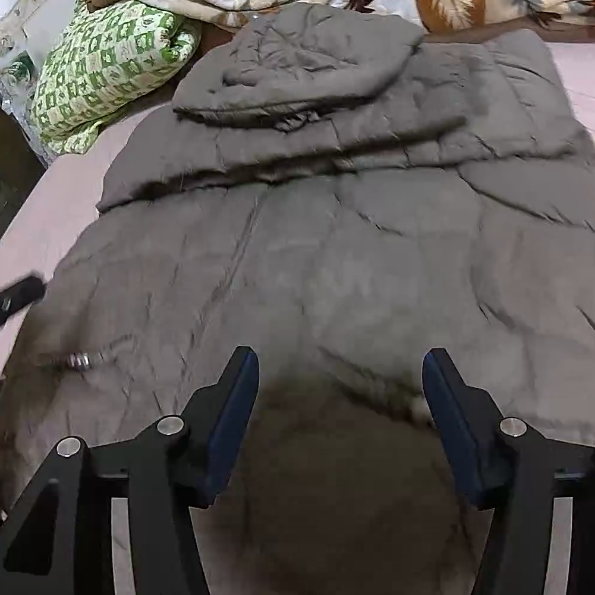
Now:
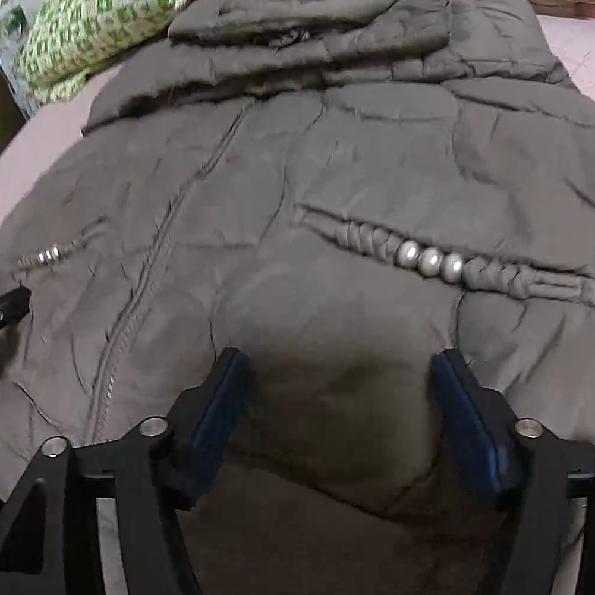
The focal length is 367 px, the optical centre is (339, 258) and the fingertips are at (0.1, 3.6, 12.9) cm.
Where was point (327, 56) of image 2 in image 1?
[338, 145]
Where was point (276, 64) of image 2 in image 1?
[285, 154]
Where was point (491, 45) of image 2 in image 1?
[512, 119]
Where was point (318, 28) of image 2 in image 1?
[327, 107]
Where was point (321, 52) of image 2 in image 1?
[331, 140]
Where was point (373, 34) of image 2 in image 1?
[386, 116]
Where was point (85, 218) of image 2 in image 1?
[111, 328]
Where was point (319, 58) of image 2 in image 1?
[330, 147]
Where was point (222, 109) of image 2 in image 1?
[234, 200]
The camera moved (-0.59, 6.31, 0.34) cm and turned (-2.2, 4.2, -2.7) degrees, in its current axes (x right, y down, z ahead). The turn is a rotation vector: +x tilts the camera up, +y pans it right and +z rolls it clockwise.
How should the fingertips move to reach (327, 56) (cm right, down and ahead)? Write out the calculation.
In image 1: (338, 145)
Lens distortion: too large to triangulate
Estimated depth ≈ 25.4 cm
Right of the camera ≈ -0.9 cm
Down from the camera ≈ -15.7 cm
From the fingertips = (right, down, depth) - fingertips = (-0.9, -15.7, 25.4) - (0.1, 3.6, 12.9) = (-1.0, -19.3, 12.5) cm
Between the fingers? no
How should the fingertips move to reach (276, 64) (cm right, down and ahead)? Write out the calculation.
In image 1: (285, 154)
Lens distortion: too large to triangulate
Estimated depth ≈ 26.2 cm
Right of the camera ≈ -5.1 cm
Down from the camera ≈ -15.6 cm
From the fingertips = (right, down, depth) - fingertips = (-5.1, -15.6, 26.2) - (0.1, 3.6, 12.9) = (-5.2, -19.2, 13.3) cm
Between the fingers? no
